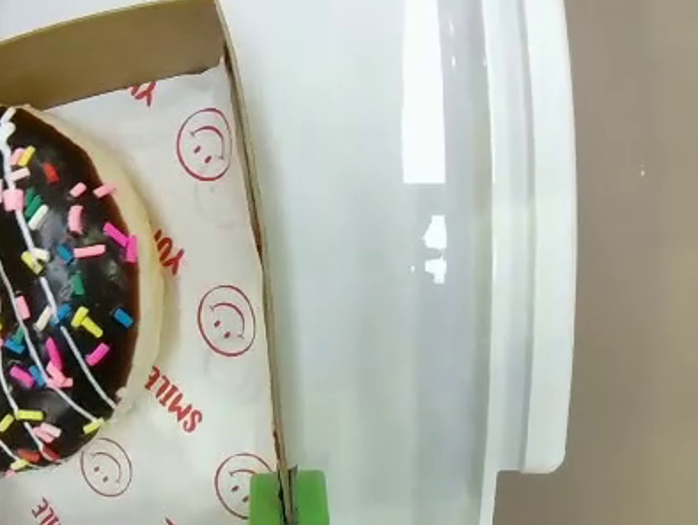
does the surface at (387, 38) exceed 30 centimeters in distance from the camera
no
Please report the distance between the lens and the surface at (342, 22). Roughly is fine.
about 15 centimeters
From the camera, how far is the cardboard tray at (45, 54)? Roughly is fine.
about 14 centimeters
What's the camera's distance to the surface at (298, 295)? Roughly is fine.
about 16 centimeters
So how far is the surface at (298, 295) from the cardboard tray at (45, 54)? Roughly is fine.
about 9 centimeters
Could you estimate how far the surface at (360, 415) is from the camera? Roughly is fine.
about 16 centimeters
